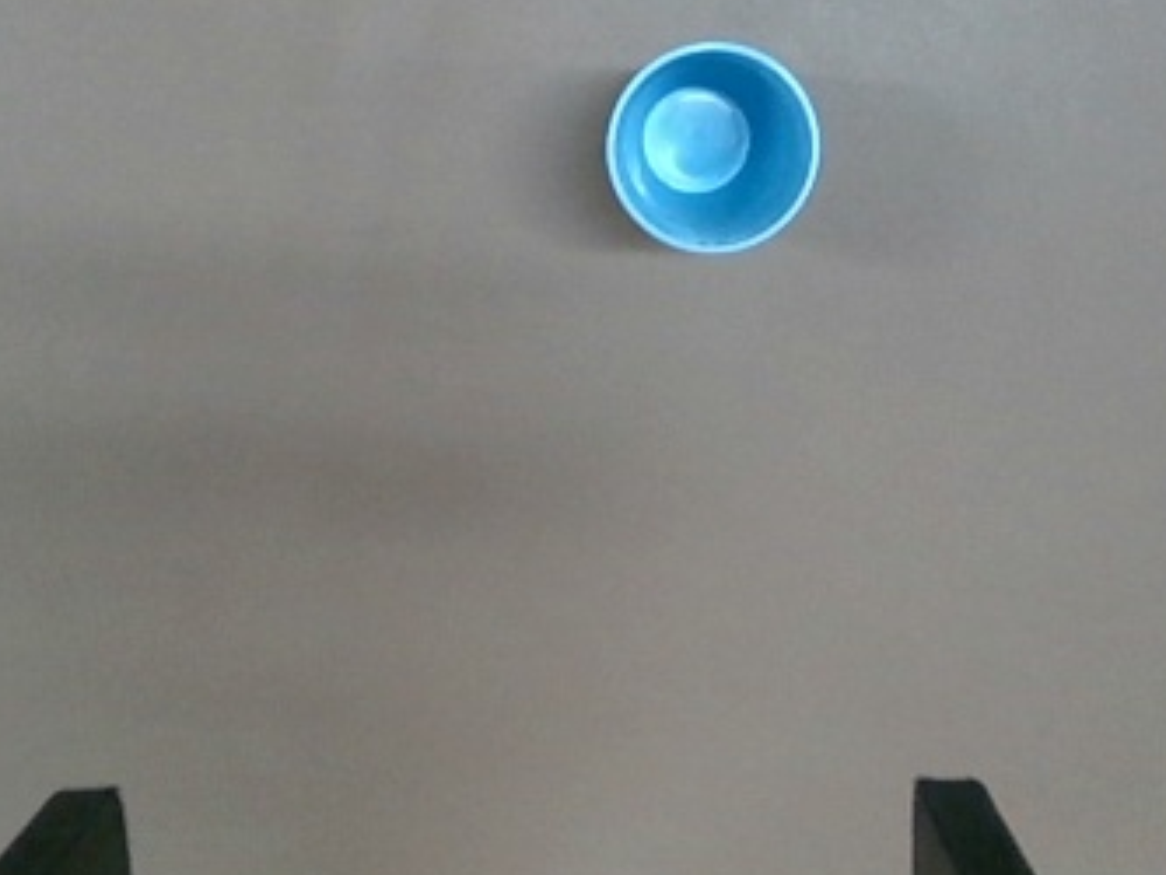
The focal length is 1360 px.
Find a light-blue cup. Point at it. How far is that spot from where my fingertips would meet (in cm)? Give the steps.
Where the fingertips would meet: pixel (522, 806), depth ≈ 16.4 cm
Light-blue cup: pixel (716, 131), depth ≈ 59.9 cm
Forward = object depth - fingertip depth = 59.9 - 16.4 = 43.5 cm
Right of the fingertips ≈ 5.7 cm
Down from the fingertips ≈ -14.0 cm
Distance = √(forward² + right² + down²) = √(43.5² + 5.7² + (-14.0)²) = 46.1 cm
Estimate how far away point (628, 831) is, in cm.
66.3
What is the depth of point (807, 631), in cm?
64.5
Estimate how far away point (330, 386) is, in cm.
62.9
